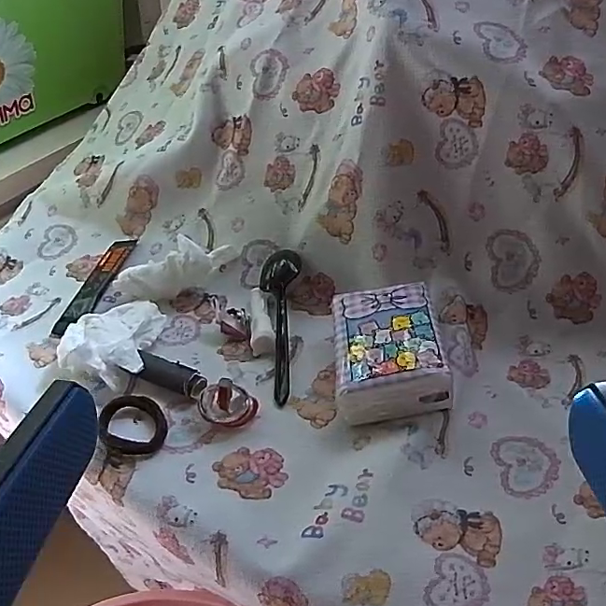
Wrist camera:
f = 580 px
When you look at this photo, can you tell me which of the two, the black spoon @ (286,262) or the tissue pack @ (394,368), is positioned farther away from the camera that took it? black spoon
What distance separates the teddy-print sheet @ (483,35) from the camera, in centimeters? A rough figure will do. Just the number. 32
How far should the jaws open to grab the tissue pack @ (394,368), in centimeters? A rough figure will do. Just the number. 5
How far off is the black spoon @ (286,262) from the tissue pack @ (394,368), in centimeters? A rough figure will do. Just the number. 12
